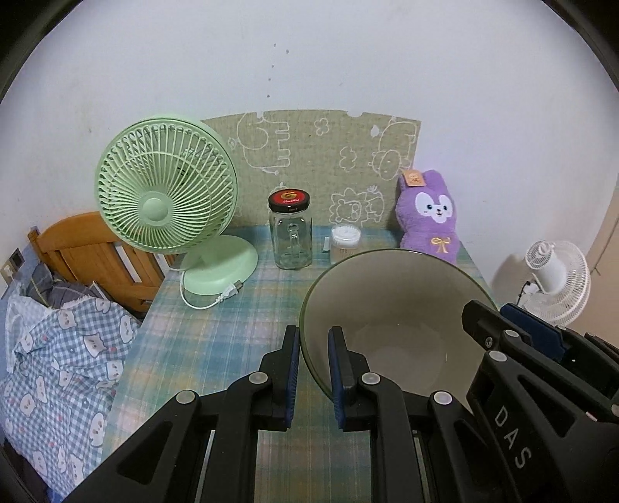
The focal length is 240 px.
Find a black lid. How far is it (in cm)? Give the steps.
Pixel: (289, 201)
Edge pixels: (268, 201), (309, 201)
Apparent span = 309 - 268 = 41 px
Actual span: about 6.9 cm
Distance from the camera = focal length * actual span / apparent span = 240 * 6.9 / 41 = 40.4 cm
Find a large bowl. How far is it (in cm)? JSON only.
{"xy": [387, 302], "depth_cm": 16.2}
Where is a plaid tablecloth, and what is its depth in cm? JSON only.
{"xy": [232, 329], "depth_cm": 36.4}
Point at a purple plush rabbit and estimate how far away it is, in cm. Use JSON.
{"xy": [430, 217], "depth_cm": 41.2}
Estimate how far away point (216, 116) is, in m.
0.38
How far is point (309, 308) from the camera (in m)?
0.13
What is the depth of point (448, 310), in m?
0.15
